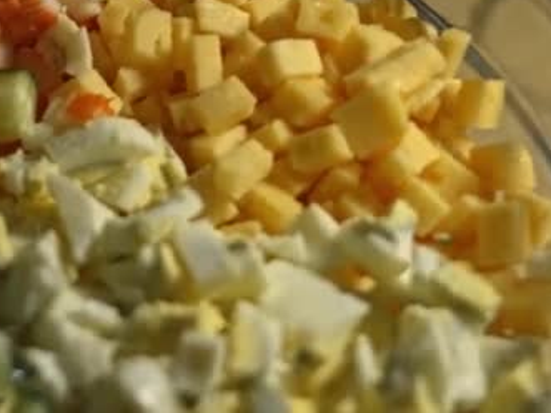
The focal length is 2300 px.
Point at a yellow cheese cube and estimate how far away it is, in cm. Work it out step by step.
Pixel: (400, 69)
Opposite edges: (345, 85), (441, 55)
Apparent span = √((441 - 345)² + (85 - 55)²) = 101 px
Physical span ≈ 1.7 cm
Depth = focal length × physical span / apparent span = 2300 × 1.7 / 101 = 38.7 cm
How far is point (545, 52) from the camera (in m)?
0.428
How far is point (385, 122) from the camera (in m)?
0.386
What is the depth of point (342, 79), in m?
0.401
